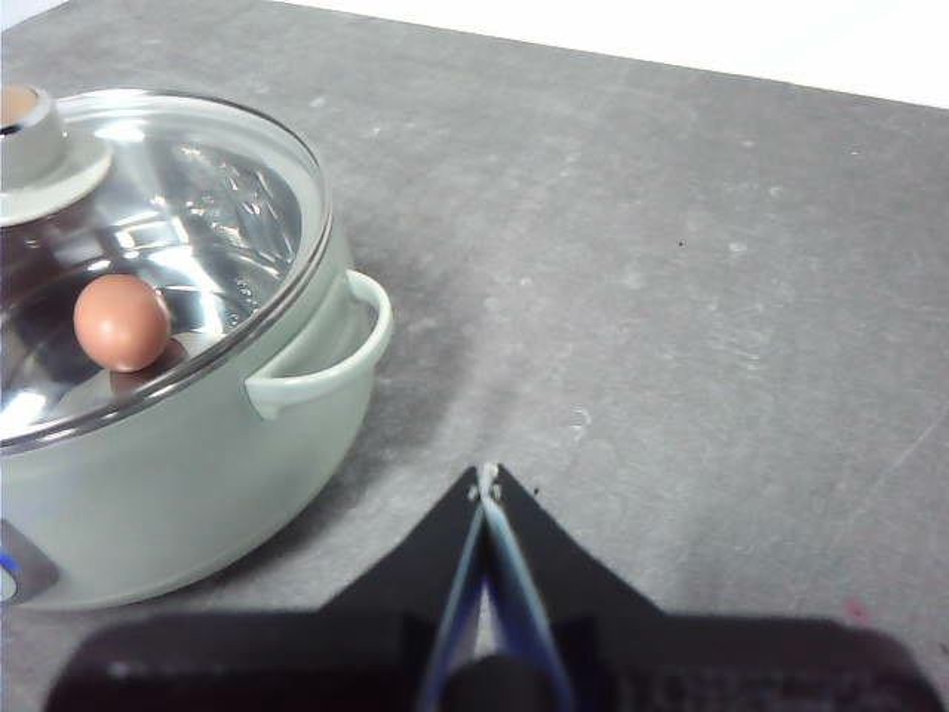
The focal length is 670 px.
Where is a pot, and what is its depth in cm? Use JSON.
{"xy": [180, 444], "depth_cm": 24.4}
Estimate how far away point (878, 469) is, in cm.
35.8
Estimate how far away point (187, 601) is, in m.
0.318
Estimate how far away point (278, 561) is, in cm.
33.0
